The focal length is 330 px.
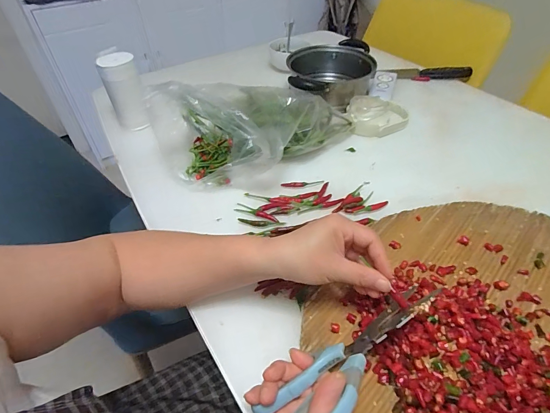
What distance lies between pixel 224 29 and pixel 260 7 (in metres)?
0.216

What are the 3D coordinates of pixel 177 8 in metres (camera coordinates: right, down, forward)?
(-0.449, -0.913, 1.538)

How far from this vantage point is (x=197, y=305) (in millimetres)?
411

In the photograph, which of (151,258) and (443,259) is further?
(443,259)

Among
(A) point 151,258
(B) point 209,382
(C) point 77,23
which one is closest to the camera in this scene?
(A) point 151,258

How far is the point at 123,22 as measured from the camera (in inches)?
55.41

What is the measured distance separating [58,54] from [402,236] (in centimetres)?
159.5

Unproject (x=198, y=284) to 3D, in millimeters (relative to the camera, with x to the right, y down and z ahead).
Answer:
(-84, 87, 370)

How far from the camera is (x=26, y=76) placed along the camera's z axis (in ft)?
5.484

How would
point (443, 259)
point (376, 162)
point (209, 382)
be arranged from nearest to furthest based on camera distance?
point (443, 259) < point (209, 382) < point (376, 162)

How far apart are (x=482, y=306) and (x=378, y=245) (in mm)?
158

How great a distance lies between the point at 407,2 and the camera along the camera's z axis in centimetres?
94.5

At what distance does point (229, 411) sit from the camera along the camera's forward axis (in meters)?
0.524

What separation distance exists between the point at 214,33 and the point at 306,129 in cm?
137.7

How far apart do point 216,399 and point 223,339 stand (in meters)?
0.201

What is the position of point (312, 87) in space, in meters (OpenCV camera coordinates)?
(0.073, -0.232, 0.648)

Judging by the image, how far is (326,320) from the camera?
379 millimetres

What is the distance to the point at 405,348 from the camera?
343 millimetres

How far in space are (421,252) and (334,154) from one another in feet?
0.840

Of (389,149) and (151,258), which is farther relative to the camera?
(389,149)

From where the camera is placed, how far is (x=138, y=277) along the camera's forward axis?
0.369m

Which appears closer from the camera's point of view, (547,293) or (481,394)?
(481,394)

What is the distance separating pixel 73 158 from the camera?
2.717 feet
